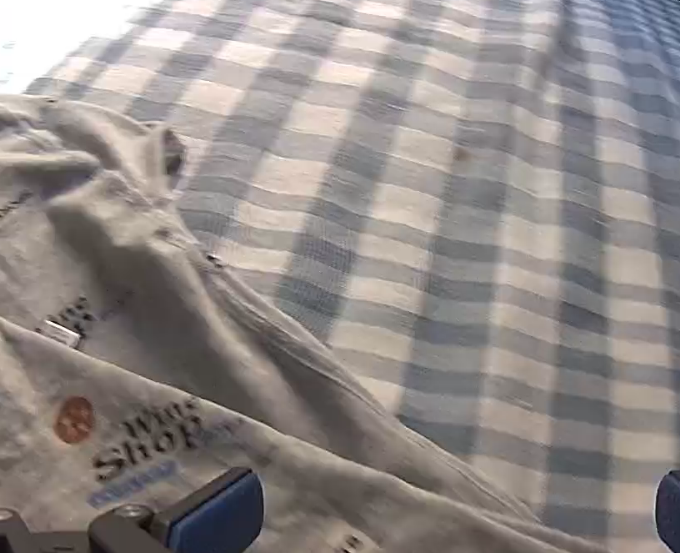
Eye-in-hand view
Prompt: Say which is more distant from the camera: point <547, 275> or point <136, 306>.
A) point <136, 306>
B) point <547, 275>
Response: B

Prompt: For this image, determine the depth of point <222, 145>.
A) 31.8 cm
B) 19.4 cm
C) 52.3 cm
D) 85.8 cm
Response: A

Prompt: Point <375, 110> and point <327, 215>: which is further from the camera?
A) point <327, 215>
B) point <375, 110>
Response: B

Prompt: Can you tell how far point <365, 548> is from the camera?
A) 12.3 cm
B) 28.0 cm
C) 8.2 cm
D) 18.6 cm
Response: D

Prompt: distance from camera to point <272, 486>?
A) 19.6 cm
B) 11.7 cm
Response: A

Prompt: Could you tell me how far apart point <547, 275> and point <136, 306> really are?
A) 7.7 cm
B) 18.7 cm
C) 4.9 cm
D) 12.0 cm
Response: B

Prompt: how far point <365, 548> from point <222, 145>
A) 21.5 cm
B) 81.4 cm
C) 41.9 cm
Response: A

